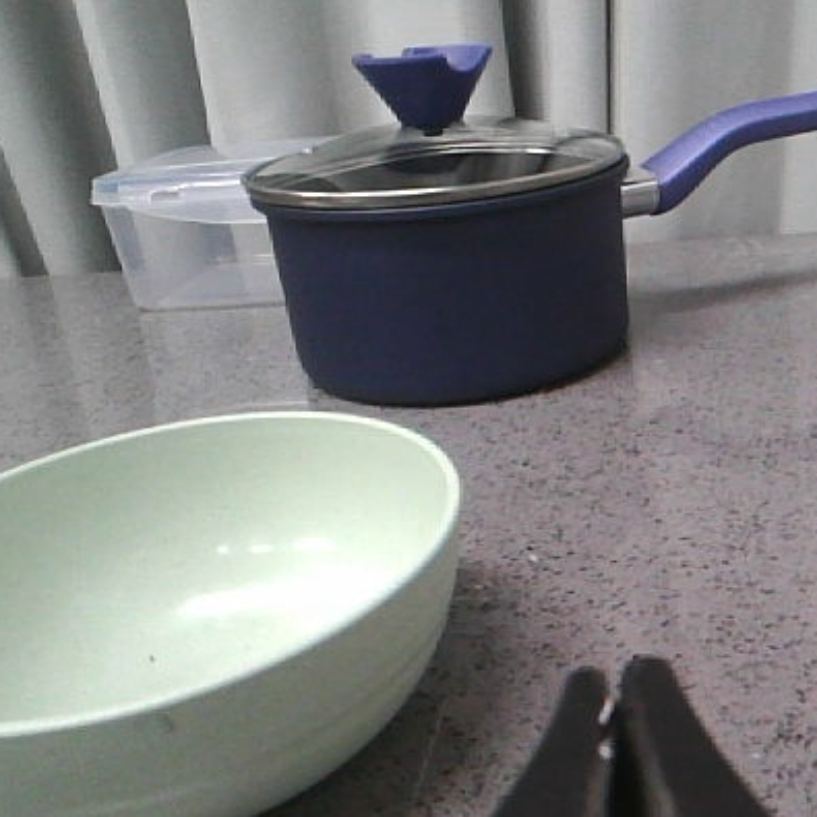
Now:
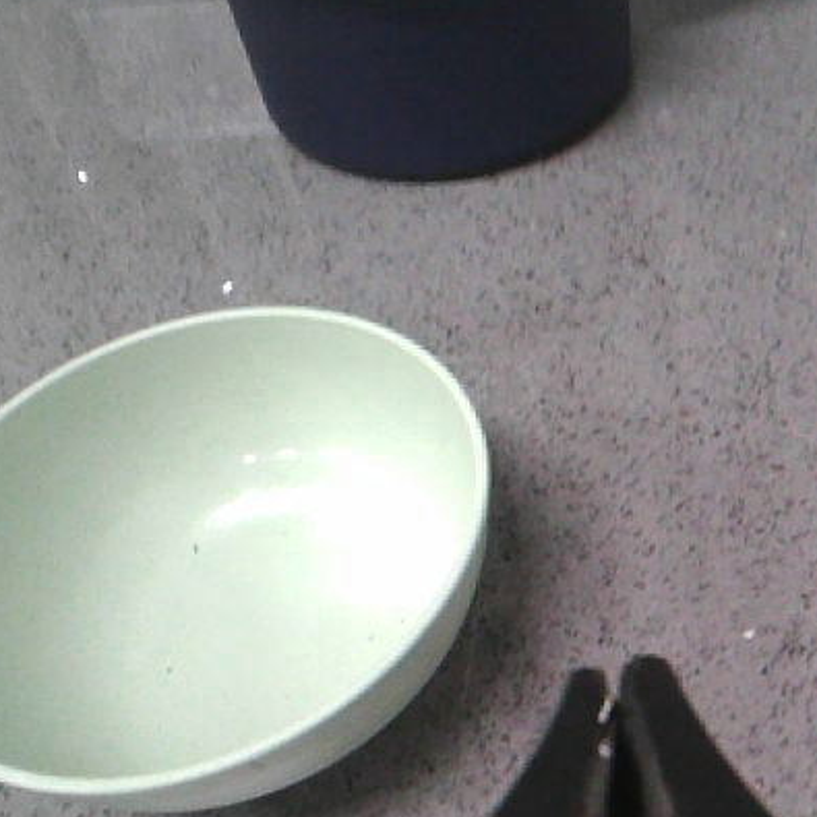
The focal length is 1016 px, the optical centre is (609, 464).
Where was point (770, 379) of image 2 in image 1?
[759, 528]
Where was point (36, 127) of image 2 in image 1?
[85, 383]
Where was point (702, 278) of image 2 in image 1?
[690, 460]
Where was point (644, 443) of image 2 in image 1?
[630, 576]
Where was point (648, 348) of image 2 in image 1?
[637, 509]
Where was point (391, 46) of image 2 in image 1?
[412, 276]
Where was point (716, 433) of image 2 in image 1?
[704, 567]
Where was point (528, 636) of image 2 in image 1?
[495, 732]
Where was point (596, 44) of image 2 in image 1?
[595, 295]
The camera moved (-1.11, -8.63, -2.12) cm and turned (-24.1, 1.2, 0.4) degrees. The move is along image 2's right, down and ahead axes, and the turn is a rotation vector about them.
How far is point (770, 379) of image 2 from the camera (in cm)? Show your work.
Same point in image 1: (759, 528)
Lens distortion: small
Corrected for the turn = (759, 528) rotated by (24.1, -1.2, -0.4) degrees = (745, 84)
Shift in y = 84 − 379 = -295 px
Pixels from centre = 84 − 464 = -380 px
Depth = (focal length × move down − pixels from centre × move ahead) / shift = (1016 × (-8.63) − (-380) × (-2.12)) / (-295) = (-8768.08 − 805.6) / (-295) = -9573.68 / (-295) = 32.5 cm
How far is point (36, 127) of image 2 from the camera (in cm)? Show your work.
Same point in image 1: (85, 383)
Lens distortion: small
Corrected for the turn = (85, 383) rotated by (24.1, -1.2, -0.4) degrees = (-19, -91)
Shift in y = -91 − 127 = -218 px
Pixels from centre = -91 − 464 = -555 px
Depth = (focal length × move down − pixels from centre × move ahead) / shift = (1016 × (-8.63) − (-555) × (-2.12)) / (-218) = (-8768.08 − 1176.6) / (-218) = -9944.68 / (-218) = 45.6 cm
